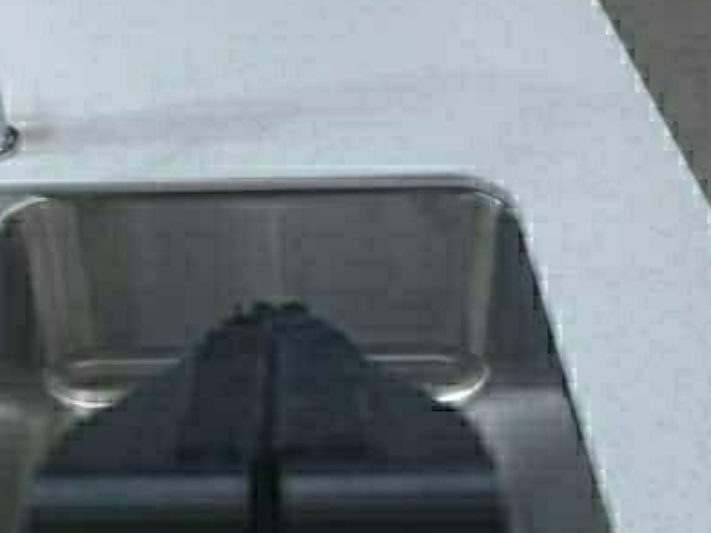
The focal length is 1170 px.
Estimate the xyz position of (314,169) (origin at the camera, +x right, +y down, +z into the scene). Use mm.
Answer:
(-29, -68, 819)

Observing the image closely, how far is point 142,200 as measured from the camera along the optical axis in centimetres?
81.2

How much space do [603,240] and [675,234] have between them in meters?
0.048

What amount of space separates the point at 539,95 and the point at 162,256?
0.315 m

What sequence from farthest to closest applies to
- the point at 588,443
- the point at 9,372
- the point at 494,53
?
the point at 494,53, the point at 9,372, the point at 588,443

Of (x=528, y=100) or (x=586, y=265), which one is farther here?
(x=528, y=100)

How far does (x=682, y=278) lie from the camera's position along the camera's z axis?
725 mm

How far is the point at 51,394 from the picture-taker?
0.827m

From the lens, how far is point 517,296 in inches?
30.20

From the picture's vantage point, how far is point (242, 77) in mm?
928

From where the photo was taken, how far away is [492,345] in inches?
32.60

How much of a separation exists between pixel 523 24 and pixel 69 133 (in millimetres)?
397

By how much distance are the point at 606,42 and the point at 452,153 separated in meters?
0.224

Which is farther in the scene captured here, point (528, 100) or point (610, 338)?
point (528, 100)

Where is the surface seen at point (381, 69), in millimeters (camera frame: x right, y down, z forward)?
(21, -158, 936)

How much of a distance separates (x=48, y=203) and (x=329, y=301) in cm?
21.4

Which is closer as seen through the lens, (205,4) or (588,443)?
(588,443)

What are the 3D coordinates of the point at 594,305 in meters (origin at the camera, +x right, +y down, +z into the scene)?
(0.143, 0.023, 0.704)

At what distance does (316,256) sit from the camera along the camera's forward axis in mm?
841

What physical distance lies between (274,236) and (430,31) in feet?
0.880

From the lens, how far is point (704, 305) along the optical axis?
705mm

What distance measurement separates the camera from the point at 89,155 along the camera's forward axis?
2.748ft

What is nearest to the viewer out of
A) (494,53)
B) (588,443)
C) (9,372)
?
(588,443)
